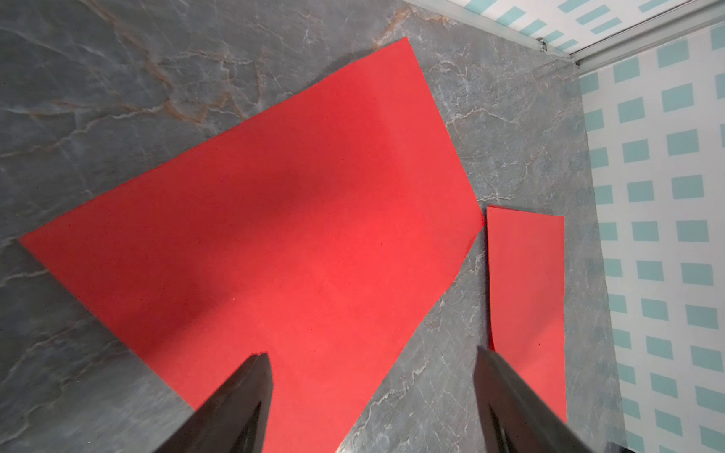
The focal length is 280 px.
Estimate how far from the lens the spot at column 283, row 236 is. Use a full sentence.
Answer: The camera is separated from the spot at column 283, row 236 by 13.4 cm.
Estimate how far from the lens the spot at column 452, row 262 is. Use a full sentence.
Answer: The camera is separated from the spot at column 452, row 262 by 20.6 cm.
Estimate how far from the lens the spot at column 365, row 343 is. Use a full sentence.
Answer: The camera is separated from the spot at column 365, row 343 by 16.0 cm.
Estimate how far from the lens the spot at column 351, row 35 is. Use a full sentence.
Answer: The camera is separated from the spot at column 351, row 35 by 16.3 cm.
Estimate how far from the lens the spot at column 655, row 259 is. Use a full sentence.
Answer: The camera is separated from the spot at column 655, row 259 by 43.8 cm.
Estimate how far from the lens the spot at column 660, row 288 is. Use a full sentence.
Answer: The camera is separated from the spot at column 660, row 288 by 44.1 cm.
